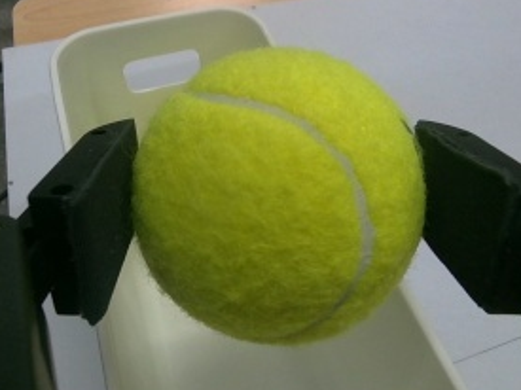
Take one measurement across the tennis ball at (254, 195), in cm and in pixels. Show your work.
Real size ~ 6.6 cm
Endpoints: (133, 195), (423, 195)
Size in the image = 423 - 133 = 290 px
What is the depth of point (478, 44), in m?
0.328
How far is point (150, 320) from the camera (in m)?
0.212
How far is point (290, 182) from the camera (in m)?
0.078
